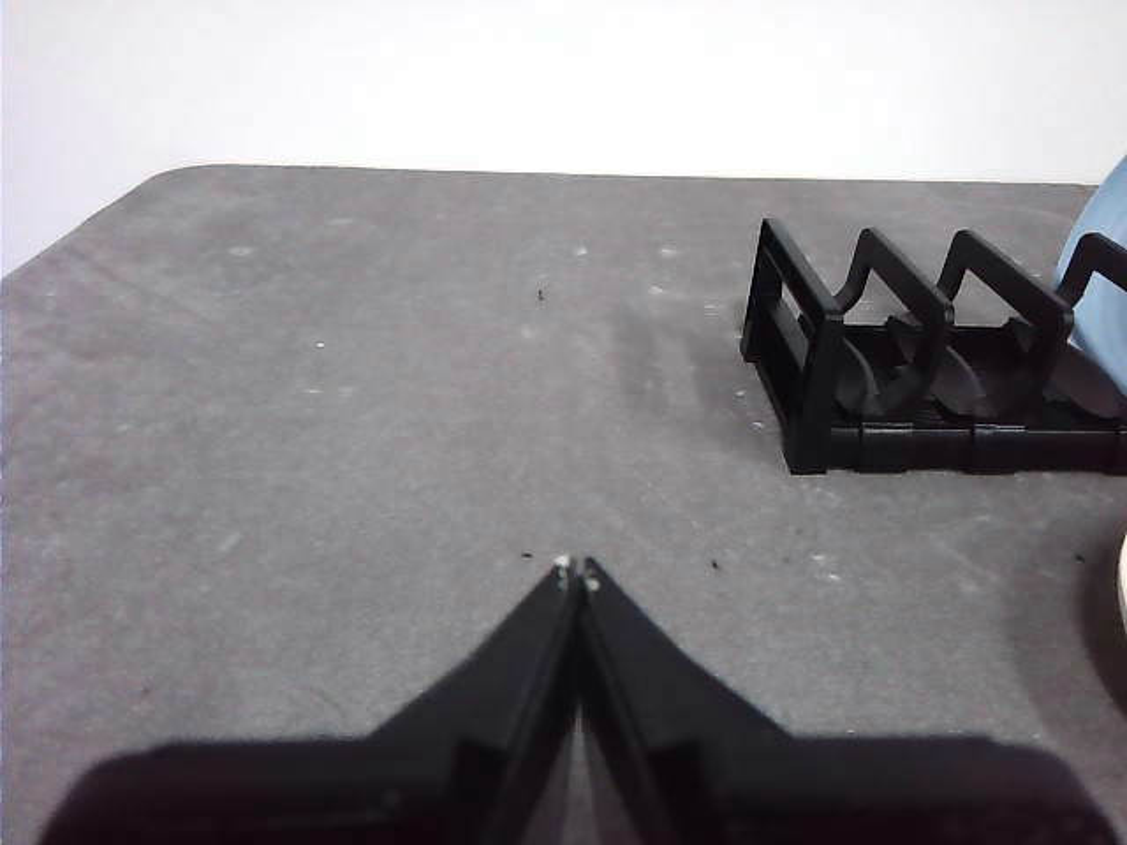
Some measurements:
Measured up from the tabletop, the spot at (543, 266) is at 0.0 cm.
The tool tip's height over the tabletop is 11.6 cm.
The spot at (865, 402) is 2.6 cm above the tabletop.
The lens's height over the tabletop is 21.1 cm.
